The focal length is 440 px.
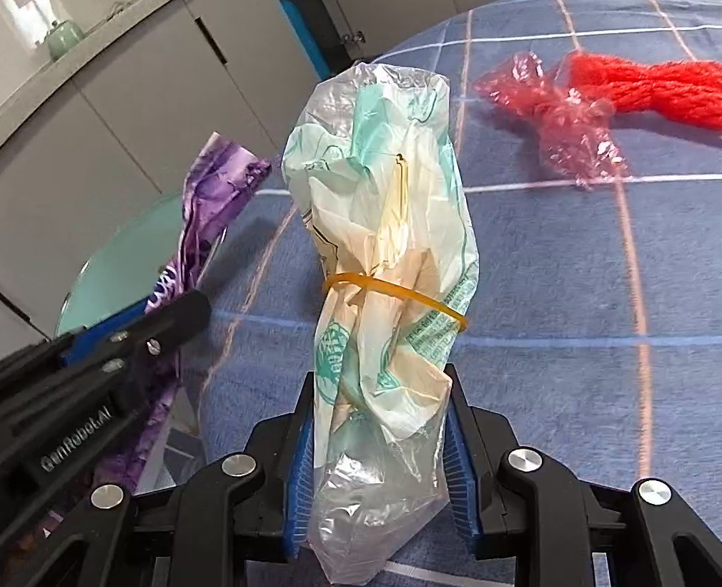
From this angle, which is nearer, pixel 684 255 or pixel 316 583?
pixel 316 583

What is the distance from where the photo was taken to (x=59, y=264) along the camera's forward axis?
2.166 ft

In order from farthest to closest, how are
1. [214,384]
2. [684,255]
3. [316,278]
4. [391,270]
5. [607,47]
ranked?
[607,47], [316,278], [214,384], [684,255], [391,270]

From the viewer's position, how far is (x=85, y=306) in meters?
0.395

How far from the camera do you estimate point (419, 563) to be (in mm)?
122

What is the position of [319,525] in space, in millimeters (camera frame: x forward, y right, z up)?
(99, -10, -58)

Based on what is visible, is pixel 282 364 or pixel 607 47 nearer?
pixel 282 364

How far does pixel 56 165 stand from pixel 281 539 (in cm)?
83.1

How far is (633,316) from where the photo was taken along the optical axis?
0.486 feet

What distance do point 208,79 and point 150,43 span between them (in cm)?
19.7

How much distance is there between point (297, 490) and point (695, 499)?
122 millimetres

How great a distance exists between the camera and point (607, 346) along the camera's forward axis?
146 mm

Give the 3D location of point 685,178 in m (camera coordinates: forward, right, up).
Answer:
(0.172, 0.162, 0.056)

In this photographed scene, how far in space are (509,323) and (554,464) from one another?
101 millimetres

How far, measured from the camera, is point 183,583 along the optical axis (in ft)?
0.166

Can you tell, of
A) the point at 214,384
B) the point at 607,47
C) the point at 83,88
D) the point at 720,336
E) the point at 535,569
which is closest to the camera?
the point at 535,569

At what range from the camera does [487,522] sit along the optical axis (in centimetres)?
6.6

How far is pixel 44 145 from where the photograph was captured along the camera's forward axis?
608 mm

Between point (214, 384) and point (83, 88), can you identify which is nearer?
point (214, 384)

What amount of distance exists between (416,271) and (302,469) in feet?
0.171

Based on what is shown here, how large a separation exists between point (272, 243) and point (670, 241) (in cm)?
20.1

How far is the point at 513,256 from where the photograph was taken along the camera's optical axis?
0.190 meters

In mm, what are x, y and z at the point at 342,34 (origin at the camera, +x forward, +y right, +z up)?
(1655, -85, 1102)
